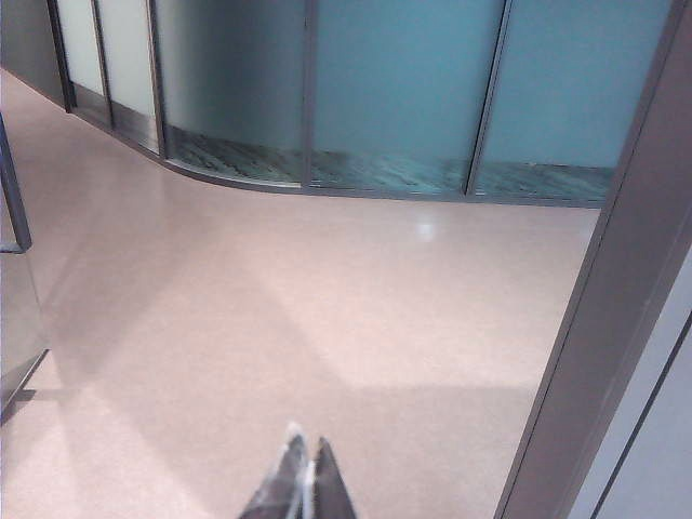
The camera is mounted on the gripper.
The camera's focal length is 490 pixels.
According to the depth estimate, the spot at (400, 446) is 124 centimeters from the camera.
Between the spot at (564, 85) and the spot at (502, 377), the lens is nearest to the spot at (502, 377).
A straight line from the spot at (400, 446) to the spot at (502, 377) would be 44 centimeters long.
